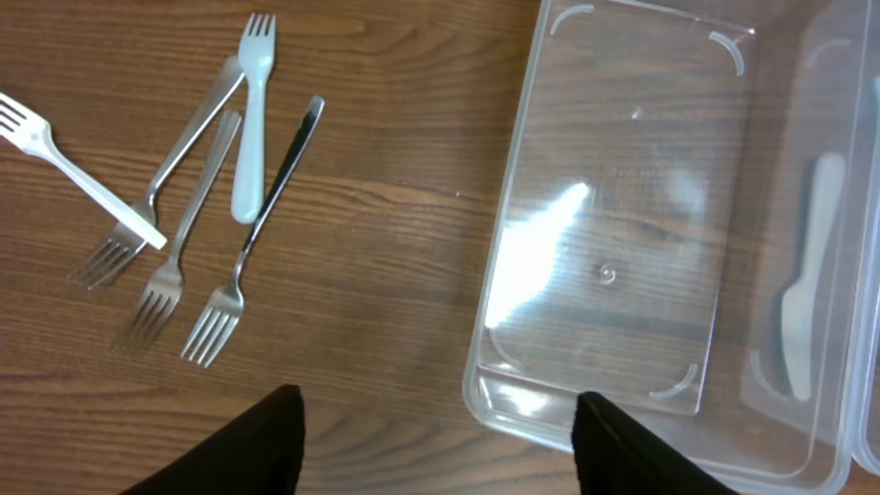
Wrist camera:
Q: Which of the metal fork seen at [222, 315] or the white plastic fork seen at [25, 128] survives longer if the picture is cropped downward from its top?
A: The metal fork.
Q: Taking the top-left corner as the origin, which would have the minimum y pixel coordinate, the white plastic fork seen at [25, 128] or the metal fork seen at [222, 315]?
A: The white plastic fork.
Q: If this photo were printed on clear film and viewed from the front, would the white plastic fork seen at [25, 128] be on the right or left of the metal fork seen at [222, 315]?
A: Left.
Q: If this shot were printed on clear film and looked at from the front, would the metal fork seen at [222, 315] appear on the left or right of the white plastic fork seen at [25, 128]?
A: Right.
